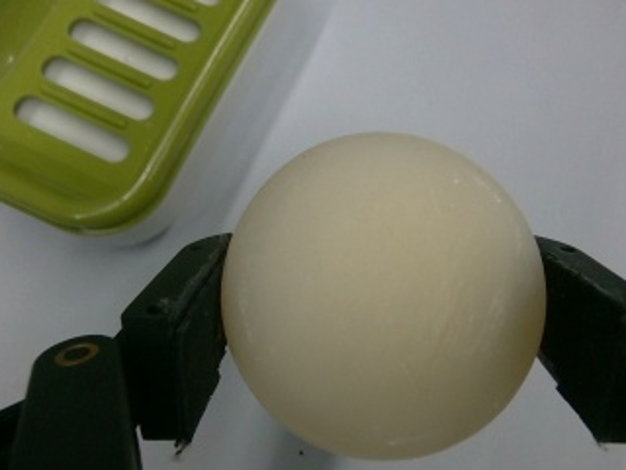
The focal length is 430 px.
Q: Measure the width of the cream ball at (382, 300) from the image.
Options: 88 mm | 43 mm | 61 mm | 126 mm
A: 61 mm
